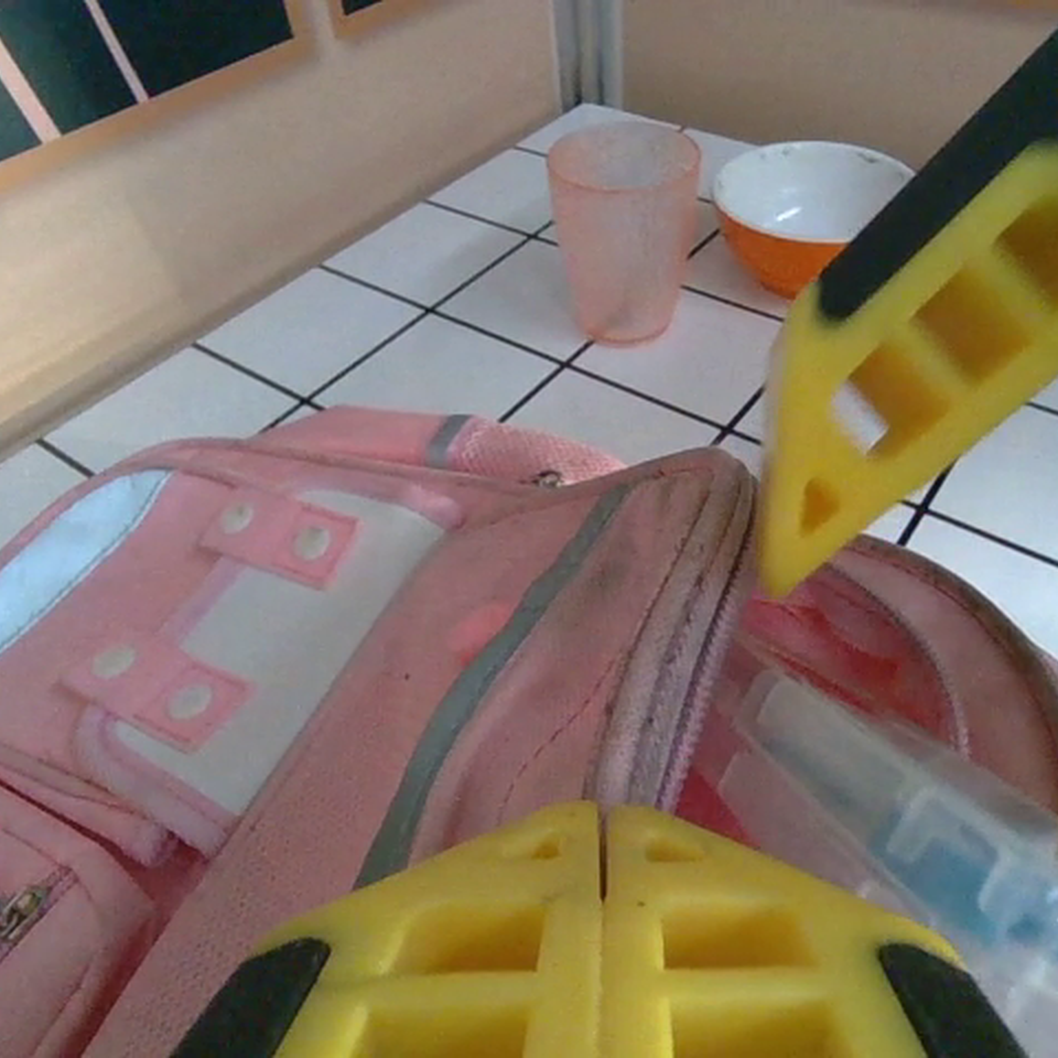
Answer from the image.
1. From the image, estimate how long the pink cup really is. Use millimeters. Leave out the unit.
114
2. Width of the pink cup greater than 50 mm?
yes
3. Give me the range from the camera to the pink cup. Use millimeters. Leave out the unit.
434
